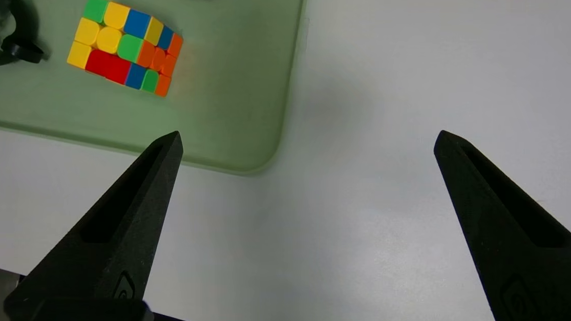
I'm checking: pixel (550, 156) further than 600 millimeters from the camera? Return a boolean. False
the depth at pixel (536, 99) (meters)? Its depth is about 0.254 meters.
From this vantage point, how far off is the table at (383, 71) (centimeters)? Maybe 26.9 centimeters.
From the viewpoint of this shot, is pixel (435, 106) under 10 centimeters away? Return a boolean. False
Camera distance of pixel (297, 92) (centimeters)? It's 27.9 centimeters away.
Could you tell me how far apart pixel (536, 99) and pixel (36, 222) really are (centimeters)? Around 45.4 centimeters.
